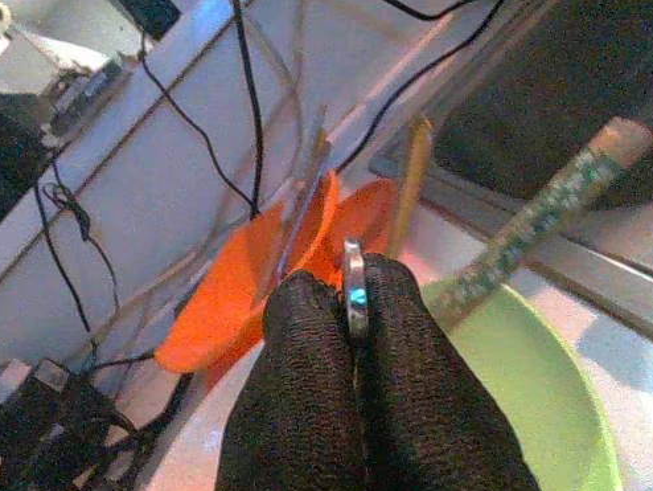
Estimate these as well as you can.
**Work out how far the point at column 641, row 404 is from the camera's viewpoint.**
The depth is 0.19m.

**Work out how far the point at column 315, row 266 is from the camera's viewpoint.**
The depth is 0.35m.

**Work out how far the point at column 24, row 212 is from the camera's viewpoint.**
The depth is 0.54m.

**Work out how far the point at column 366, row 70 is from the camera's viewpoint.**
The depth is 0.58m.

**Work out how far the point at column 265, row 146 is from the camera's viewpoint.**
The depth is 0.57m.

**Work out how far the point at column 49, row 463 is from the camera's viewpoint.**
The depth is 0.50m.

